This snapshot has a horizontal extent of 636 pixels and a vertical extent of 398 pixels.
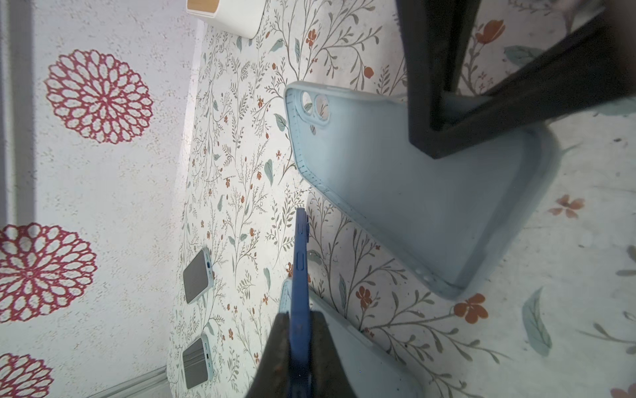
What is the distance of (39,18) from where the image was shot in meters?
0.389

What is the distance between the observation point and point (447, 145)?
82 mm

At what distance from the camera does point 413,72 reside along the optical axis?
2.83 inches

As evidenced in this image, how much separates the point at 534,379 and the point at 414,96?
0.493 feet

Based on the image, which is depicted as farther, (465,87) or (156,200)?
(156,200)

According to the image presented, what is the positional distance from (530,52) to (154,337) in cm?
92.1

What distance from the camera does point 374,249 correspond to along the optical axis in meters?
0.182

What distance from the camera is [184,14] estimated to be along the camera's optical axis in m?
0.518

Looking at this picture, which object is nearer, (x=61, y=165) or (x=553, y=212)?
(x=553, y=212)

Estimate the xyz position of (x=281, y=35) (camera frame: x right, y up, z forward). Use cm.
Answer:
(-2.2, 19.4, 28.4)

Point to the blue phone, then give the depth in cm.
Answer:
(300, 262), 11.6 cm

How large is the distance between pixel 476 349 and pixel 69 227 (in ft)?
2.325

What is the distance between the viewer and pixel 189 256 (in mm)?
531

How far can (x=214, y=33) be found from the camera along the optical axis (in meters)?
0.454

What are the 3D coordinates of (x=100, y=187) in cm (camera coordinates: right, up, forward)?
(-45.0, 2.0, 50.5)

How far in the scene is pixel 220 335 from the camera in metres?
0.397

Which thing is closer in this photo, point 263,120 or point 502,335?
point 502,335

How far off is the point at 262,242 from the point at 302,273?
20.6cm
